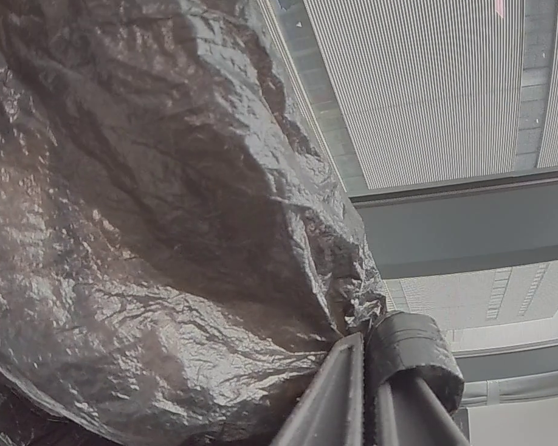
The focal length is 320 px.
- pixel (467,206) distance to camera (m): 0.53
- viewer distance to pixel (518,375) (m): 1.42
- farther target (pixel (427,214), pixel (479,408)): pixel (479,408)
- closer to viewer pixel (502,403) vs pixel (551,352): pixel (551,352)
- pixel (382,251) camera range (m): 0.56
